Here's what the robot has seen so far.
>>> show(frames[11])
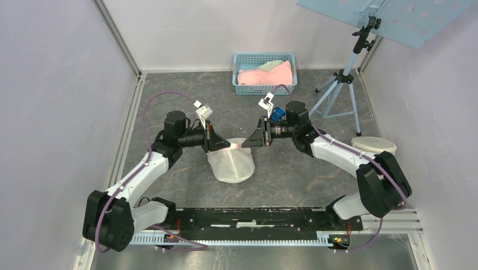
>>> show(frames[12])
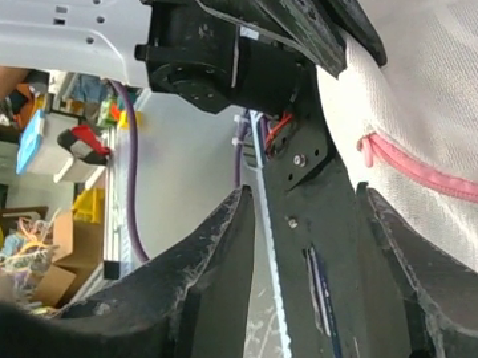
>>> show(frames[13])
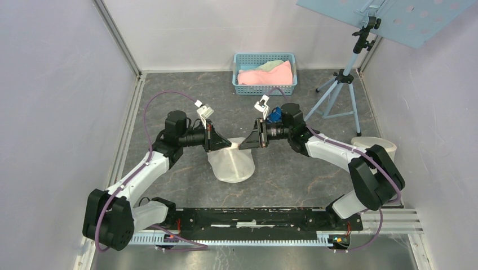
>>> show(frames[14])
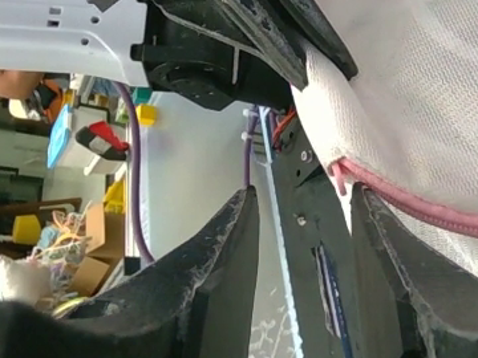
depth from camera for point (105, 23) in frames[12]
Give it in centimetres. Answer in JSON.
{"answer_cm": 44.2}
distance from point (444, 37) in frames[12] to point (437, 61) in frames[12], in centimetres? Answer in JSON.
{"answer_cm": 0.9}
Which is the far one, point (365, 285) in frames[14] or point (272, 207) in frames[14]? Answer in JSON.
{"answer": "point (272, 207) in frames[14]"}
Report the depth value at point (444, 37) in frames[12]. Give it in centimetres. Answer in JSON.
{"answer_cm": 16.8}
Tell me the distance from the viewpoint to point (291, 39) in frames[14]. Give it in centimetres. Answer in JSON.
{"answer_cm": 15.1}
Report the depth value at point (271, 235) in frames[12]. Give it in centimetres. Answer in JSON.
{"answer_cm": 52.9}
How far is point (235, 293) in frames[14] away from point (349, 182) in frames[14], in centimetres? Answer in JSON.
{"answer_cm": 5.3}
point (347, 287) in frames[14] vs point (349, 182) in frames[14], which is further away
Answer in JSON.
{"answer": "point (347, 287) in frames[14]"}
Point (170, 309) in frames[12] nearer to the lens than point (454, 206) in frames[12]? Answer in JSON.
{"answer": true}
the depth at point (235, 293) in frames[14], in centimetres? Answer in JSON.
{"answer_cm": 10.7}
